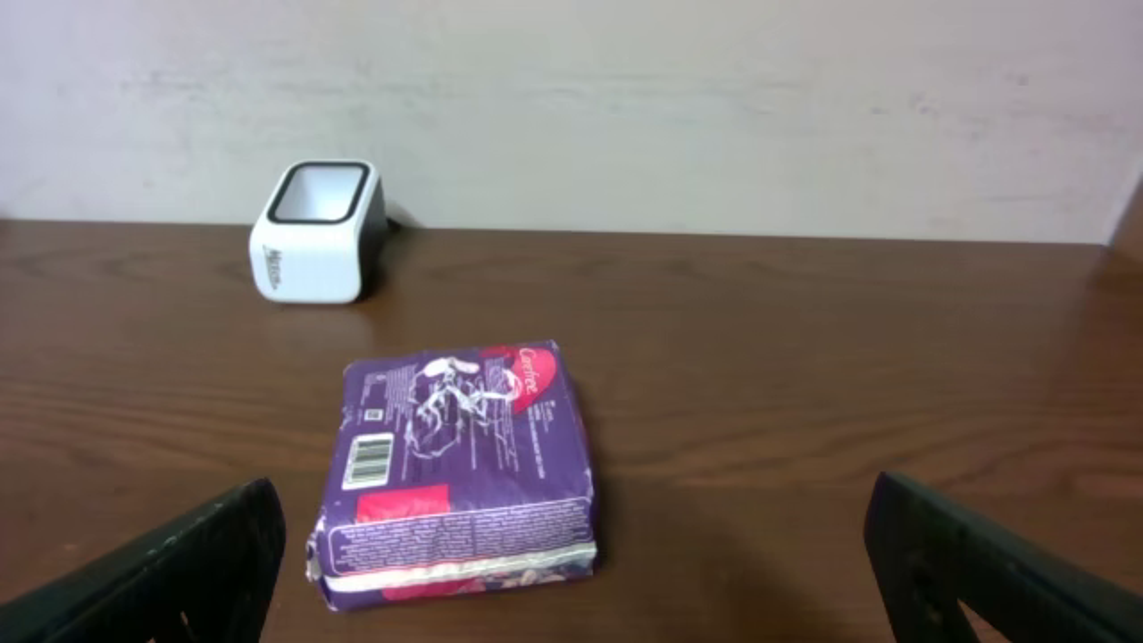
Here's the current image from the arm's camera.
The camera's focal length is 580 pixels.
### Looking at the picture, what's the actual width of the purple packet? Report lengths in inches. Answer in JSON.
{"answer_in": 4.2}

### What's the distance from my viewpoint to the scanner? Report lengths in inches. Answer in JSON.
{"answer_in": 17.5}

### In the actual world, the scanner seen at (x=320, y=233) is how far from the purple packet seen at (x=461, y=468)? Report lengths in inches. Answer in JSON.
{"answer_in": 11.2}

